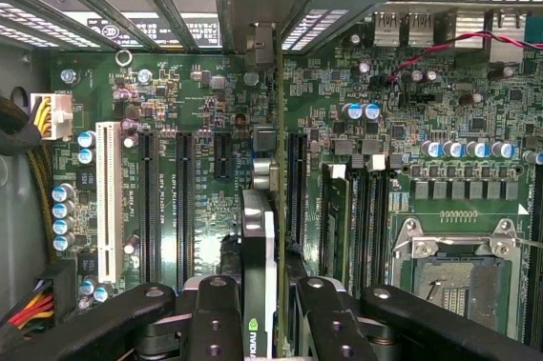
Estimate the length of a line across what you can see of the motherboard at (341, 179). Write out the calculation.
Real size ≈ 27.3 cm
Opposite edges: (55, 156), (533, 195)
Size in pixels = √((533 − 55)² + (195 − 156)²) = 480 px
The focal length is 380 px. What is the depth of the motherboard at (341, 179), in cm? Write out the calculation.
Depth = focal length × real size / size in pixels = 380 × 27.3 / 480 = 21.6 cm
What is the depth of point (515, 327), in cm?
21.9
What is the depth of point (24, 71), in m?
0.190
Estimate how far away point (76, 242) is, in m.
0.209
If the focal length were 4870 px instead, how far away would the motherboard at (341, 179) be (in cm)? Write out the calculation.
Depth = focal length × real size / size in pixels = 4870 × 27.3 / 480 = 277.0 cm
